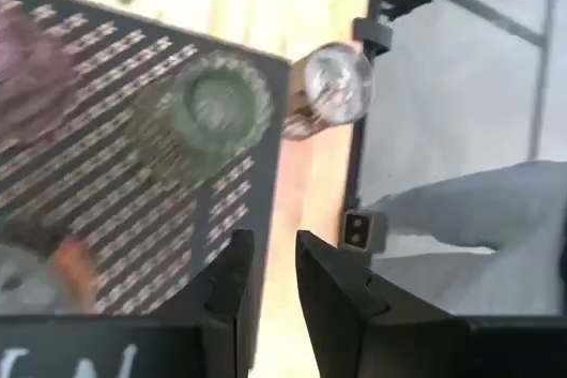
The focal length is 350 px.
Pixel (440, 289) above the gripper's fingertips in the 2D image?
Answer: No.
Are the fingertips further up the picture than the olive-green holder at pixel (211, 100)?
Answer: No.
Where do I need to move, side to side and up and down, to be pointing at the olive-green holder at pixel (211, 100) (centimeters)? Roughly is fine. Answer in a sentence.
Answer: Depth aside, aligning with the olive-green holder at pixel (211, 100) needs a move of 2cm left and 4cm up.
